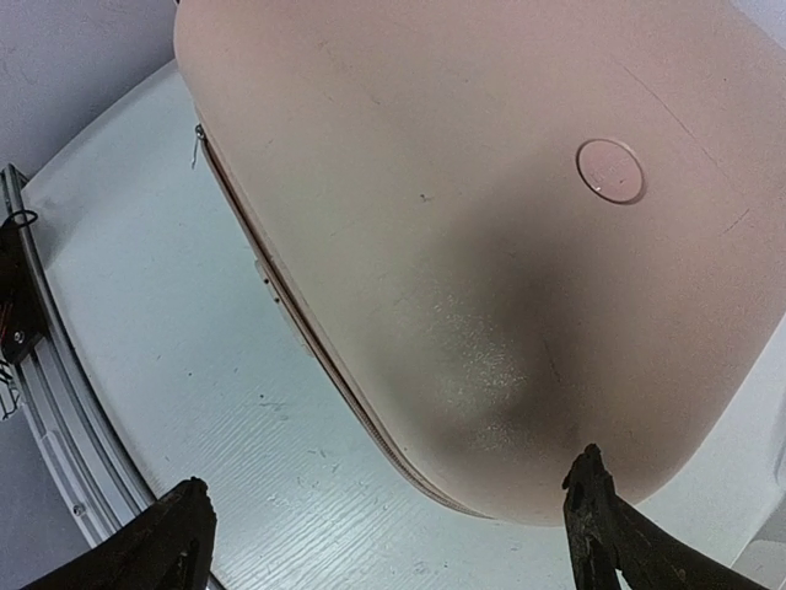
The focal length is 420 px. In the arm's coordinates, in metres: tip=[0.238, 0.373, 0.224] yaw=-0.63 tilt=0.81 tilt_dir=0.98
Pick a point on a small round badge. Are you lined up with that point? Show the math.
Small round badge: pixel (610, 170)
Where the gripper would land if lowered straight down: (400, 467)
Offset right in the image ≈ 0.079 m
Offset up in the image ≈ 0.099 m
Image right, in the arm's axes = (cos(yaw), sin(yaw)) = (cos(-0.63), sin(-0.63)) = (0.808, -0.589)
Image up, in the arm's axes = (-sin(yaw), cos(yaw)) = (0.589, 0.808)
Move = offset right * image right + offset up * image up = 0.079 * (0.808, -0.589) + 0.099 * (0.589, 0.808) = (0.122, 0.033) m
Goal = tip + move = (0.238, 0.373) + (0.122, 0.033) = (0.360, 0.406) m
Distance to move = sqrt(0.122^2 + 0.033^2) = 0.126 m
Lined up (within 0.02 m)? 0.126 >= 0.02, so no
